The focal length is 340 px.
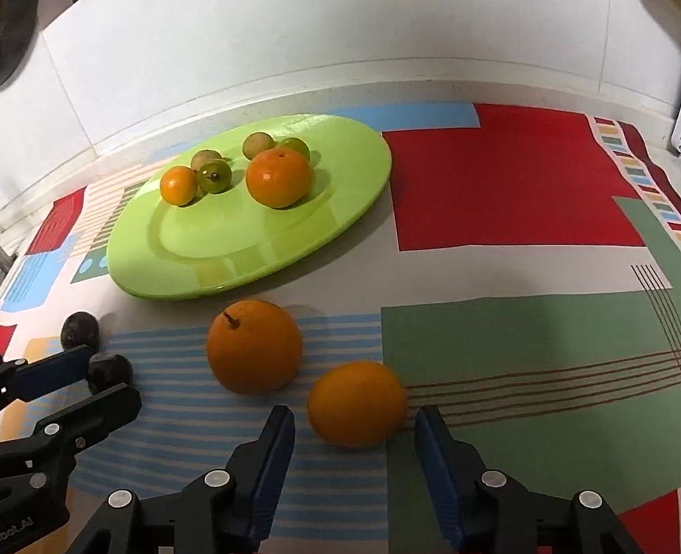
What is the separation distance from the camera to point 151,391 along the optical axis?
0.483 feet

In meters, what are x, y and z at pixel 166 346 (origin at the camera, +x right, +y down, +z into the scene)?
(-0.095, 0.035, 0.165)

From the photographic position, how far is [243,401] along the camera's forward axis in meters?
0.137

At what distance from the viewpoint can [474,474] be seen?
7.1 centimetres

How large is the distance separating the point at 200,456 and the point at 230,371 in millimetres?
44

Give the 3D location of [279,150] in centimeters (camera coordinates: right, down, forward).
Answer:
(-3.9, -8.1, 20.4)

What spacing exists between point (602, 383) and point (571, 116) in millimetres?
284

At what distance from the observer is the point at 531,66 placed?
25.3 cm

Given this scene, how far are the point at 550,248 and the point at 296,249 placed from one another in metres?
0.142

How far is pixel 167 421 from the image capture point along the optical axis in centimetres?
13.5

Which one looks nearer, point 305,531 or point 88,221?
point 305,531

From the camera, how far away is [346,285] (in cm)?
17.2

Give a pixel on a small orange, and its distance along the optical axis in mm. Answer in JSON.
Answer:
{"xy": [357, 404], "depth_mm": 103}

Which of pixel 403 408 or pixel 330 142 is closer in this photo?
pixel 403 408

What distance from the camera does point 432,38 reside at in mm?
250

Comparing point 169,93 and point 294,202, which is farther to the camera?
point 169,93

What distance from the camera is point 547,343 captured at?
0.432 ft

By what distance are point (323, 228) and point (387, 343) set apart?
0.225 feet
